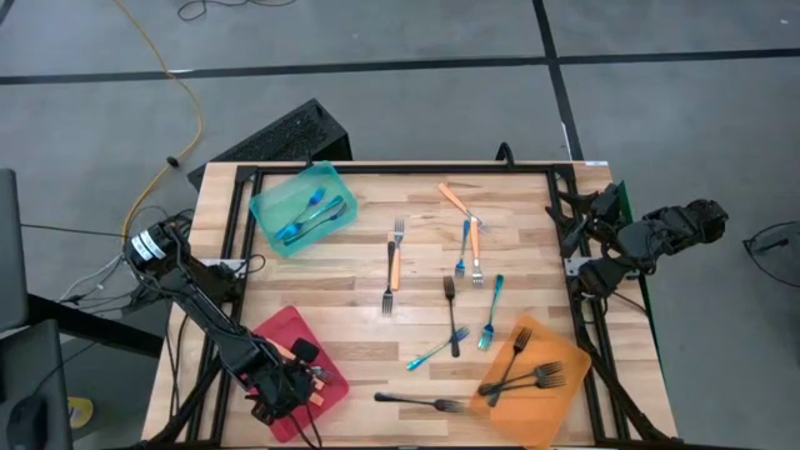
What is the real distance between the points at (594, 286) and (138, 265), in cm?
91.3
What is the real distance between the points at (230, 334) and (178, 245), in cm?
17.9
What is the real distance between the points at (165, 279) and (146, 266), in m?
0.06
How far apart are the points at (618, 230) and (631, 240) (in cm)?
8.1
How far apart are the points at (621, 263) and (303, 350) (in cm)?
74.9
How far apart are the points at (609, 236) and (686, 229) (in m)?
0.12
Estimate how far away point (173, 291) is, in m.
0.64
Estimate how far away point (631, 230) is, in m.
0.68
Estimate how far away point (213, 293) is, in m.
0.88
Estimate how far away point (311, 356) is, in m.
0.88
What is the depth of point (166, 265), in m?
0.71
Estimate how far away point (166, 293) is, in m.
0.64
